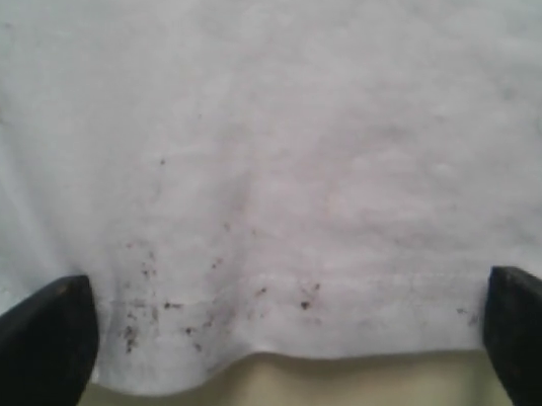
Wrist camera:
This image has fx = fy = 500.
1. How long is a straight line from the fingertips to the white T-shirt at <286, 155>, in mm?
37mm
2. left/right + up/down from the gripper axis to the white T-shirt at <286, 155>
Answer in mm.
left: 1mm and up: 33mm
